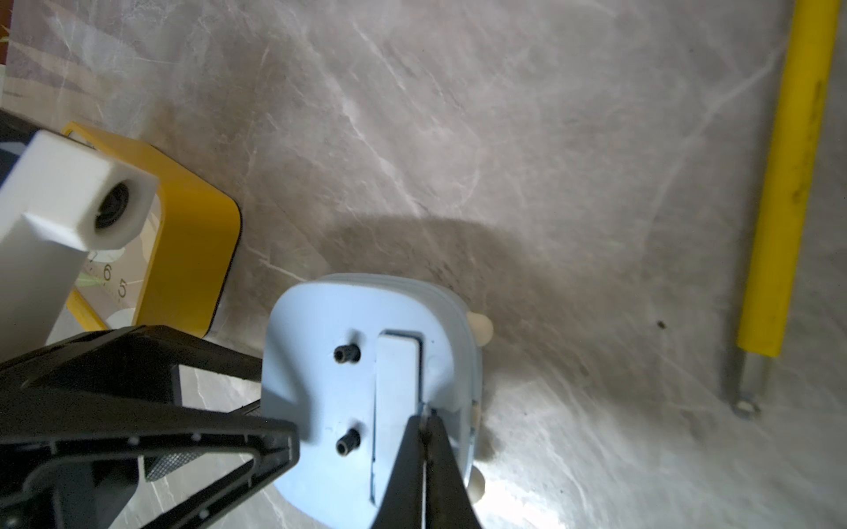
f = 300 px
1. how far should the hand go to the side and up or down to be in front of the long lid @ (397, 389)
Left: 9 mm, up: 8 mm.
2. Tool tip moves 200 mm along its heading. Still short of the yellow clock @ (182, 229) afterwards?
Nope.
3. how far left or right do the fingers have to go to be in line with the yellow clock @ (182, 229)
Left: 134 mm.
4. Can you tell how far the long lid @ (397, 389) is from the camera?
Around 100 mm.
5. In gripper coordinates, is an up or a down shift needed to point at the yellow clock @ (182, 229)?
Up.
